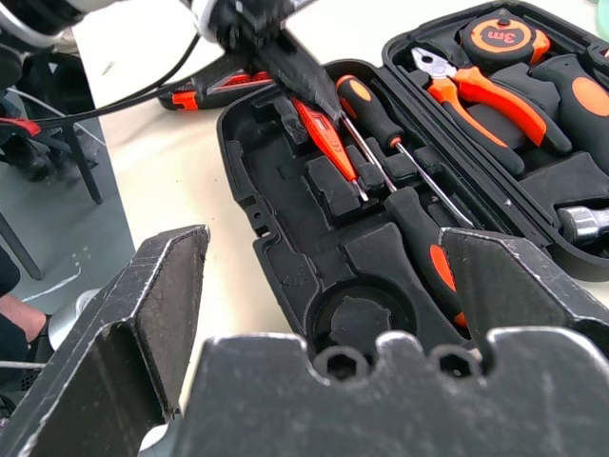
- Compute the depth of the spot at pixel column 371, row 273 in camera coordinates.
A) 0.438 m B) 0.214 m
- B
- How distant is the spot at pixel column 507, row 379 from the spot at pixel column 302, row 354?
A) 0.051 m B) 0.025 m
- B
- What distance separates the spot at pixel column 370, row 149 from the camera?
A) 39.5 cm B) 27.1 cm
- B
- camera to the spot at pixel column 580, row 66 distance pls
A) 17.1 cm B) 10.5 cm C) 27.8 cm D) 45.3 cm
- C
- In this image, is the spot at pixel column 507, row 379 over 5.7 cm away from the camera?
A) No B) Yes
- A
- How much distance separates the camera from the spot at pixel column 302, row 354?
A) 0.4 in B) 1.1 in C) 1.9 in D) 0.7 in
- C
